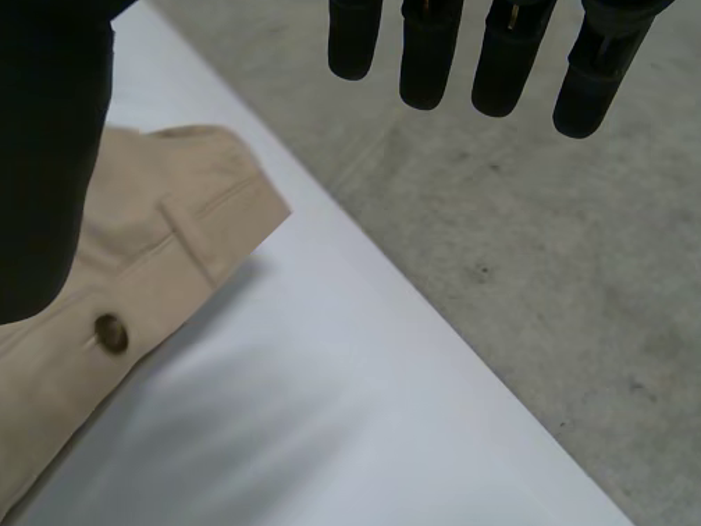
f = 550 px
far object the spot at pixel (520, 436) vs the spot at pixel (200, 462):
the spot at pixel (520, 436)
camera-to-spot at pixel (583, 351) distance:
61 cm
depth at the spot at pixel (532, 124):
61 cm
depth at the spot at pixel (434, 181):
66 cm
